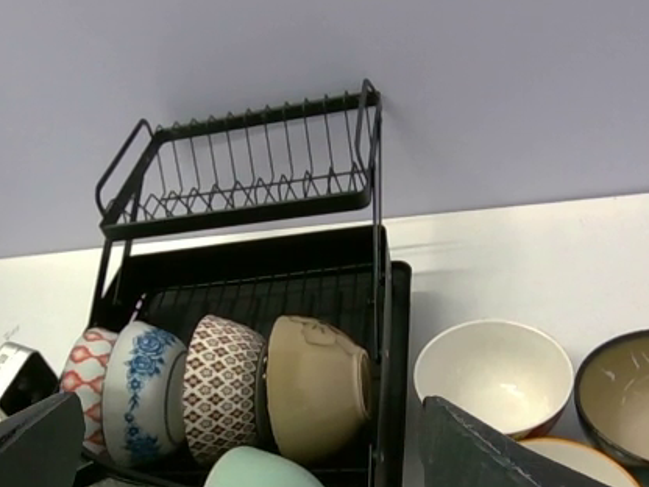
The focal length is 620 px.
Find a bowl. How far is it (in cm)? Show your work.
Position in the image: (503, 370)
Edge pixels: (429, 343), (567, 401)
Span in the image = √((567 − 429)² + (401 − 343)²) = 150 px
Actual span ≈ 11.3 cm
Distance from the camera = focal length × actual span / span in the image = 620 × 11.3 / 150 = 46.7 cm
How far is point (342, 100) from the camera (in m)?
0.661
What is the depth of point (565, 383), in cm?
45.5
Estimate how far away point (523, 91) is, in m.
0.614
